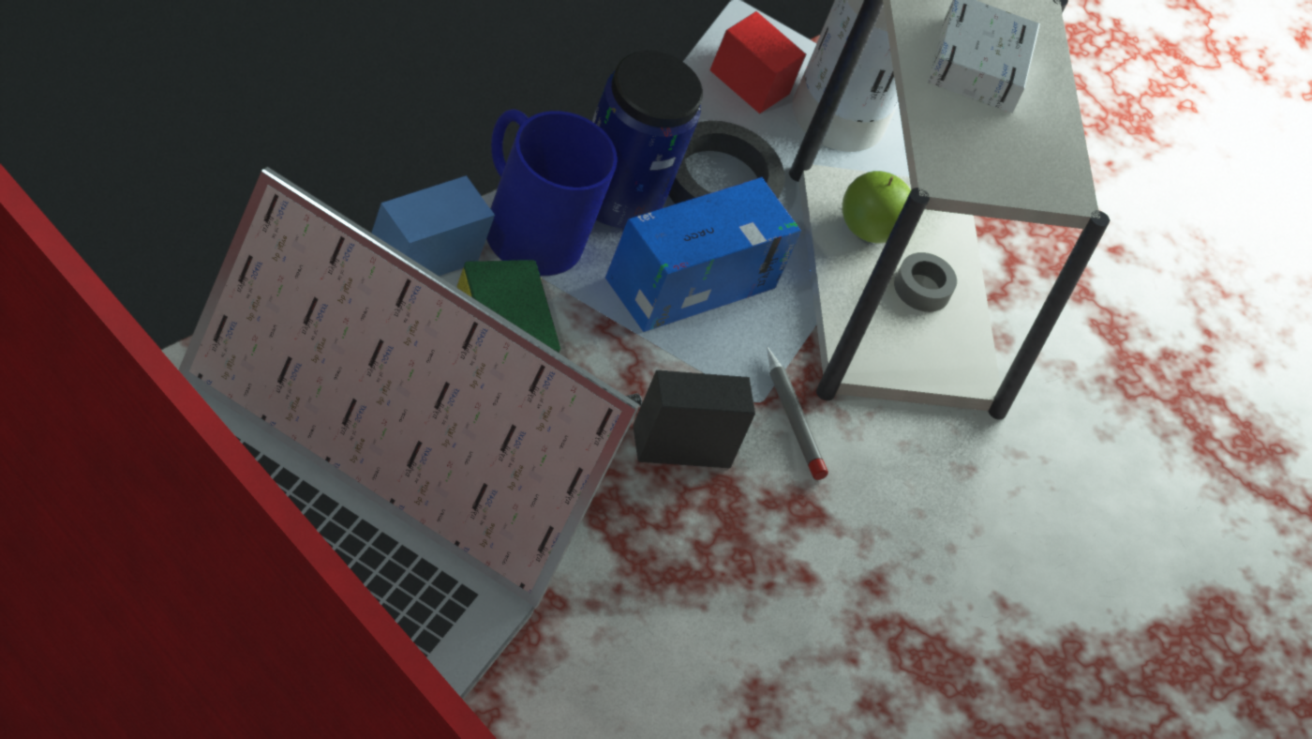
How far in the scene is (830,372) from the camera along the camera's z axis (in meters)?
3.39

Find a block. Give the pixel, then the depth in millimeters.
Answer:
(437,225), 3333 millimeters

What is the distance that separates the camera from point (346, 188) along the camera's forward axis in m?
4.48

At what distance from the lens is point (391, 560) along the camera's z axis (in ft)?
10.40

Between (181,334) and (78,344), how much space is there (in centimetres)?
156.5

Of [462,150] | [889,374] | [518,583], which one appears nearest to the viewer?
[518,583]

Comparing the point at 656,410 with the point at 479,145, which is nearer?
the point at 656,410

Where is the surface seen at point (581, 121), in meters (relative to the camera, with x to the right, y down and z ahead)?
(-0.063, -0.208, 3.386)

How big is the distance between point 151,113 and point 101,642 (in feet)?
5.50

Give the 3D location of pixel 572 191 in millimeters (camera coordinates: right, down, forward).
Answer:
(-69, -147, 3332)

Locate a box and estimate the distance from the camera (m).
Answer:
(702, 254), 3.370 m

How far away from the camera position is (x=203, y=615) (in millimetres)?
2749

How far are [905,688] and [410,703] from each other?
2.446ft

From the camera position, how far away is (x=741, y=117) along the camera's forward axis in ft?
11.79

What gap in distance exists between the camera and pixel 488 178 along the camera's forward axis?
454.9 centimetres

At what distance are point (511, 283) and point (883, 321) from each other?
1.099 ft

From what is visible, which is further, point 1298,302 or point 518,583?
point 1298,302

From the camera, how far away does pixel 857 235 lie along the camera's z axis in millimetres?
3502

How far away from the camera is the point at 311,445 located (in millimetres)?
3204
